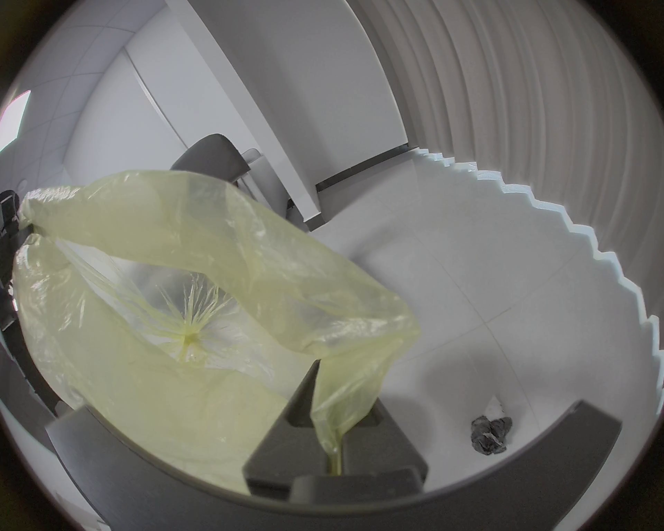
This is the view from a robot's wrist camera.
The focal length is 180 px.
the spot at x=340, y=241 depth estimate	1071 millimeters
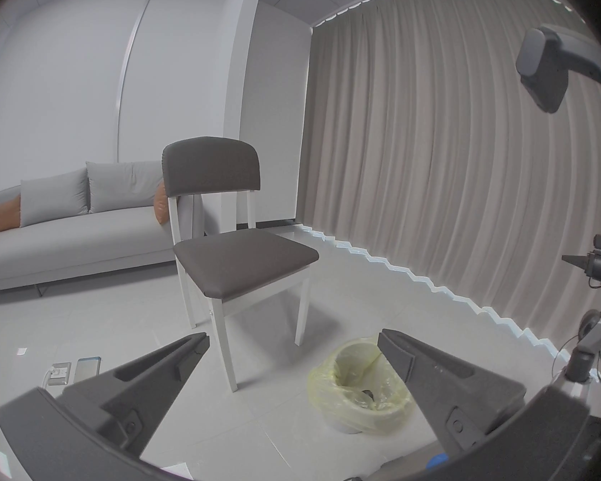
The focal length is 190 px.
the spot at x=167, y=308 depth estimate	802 millimeters
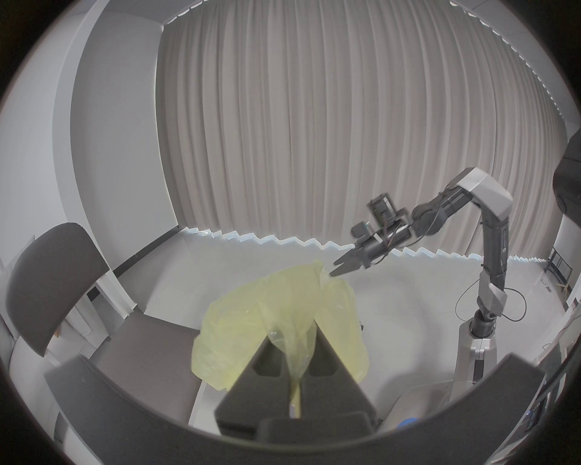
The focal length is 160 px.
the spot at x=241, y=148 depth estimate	1280 millimeters
